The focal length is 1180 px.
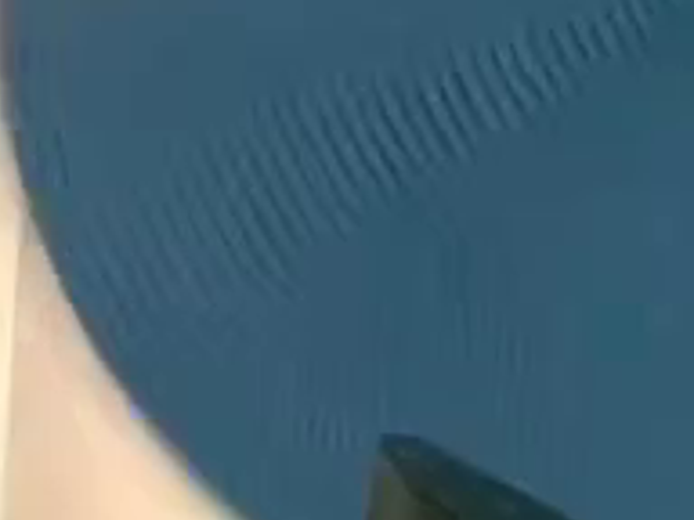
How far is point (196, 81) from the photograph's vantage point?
29.2 cm

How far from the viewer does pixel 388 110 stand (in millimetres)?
304

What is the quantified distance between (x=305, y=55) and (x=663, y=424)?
0.124 meters

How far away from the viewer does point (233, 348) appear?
10.99 inches

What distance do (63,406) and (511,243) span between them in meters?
0.117

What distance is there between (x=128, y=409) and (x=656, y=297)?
0.133 m

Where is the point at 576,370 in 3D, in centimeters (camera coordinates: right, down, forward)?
(5.3, 2.7, 30.1)

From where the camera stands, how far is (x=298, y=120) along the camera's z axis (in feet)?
0.975

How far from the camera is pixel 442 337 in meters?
0.294

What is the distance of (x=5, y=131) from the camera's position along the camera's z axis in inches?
10.89

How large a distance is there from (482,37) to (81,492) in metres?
0.153

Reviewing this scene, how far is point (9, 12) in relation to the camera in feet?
0.929

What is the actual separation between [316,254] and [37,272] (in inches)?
2.65

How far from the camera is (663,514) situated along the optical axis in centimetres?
29.8

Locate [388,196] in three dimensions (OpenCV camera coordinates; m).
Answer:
(0.009, -0.015, 0.299)

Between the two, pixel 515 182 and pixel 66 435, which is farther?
pixel 515 182

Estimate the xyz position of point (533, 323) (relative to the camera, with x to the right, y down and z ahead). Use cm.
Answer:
(4.3, 1.6, 30.1)

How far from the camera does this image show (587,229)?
0.311 m

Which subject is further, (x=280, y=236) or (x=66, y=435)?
(x=280, y=236)

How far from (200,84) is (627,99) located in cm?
10.9
